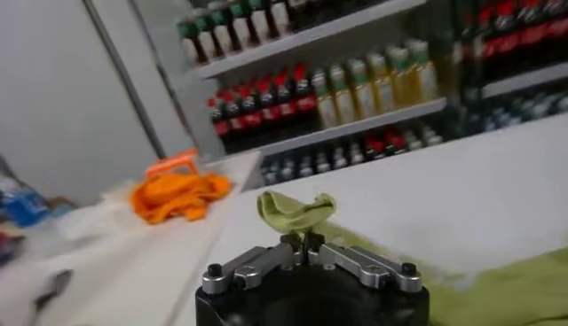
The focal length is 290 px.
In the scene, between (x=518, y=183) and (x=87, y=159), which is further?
(x=87, y=159)

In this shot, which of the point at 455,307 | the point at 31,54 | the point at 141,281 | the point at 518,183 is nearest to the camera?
the point at 455,307

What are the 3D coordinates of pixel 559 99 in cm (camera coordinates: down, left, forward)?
(-24.0, -97.5, 102.7)

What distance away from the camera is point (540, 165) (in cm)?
43.7

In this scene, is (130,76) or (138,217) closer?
(138,217)

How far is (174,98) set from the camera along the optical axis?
40.50 inches

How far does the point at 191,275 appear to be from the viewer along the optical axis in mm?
469

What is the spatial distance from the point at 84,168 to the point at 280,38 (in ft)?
5.65

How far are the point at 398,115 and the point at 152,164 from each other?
60.72 inches

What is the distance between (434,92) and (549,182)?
0.70m

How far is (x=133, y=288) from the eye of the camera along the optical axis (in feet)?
1.60

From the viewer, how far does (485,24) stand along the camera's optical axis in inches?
36.93

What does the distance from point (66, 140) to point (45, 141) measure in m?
0.16

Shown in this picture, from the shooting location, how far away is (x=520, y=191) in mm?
400

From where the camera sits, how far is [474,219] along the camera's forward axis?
0.38 meters

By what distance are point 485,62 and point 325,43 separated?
617 millimetres

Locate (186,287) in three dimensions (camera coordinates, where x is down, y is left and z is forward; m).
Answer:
(0.183, 0.149, 0.445)

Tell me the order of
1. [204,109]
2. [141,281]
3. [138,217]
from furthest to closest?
[204,109] > [138,217] > [141,281]

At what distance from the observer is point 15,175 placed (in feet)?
6.89

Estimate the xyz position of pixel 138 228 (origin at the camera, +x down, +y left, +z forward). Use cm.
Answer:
(14.5, 34.7, 69.6)

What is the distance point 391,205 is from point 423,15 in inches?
33.80

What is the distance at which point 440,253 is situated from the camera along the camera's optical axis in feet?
1.16

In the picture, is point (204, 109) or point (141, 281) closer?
point (141, 281)
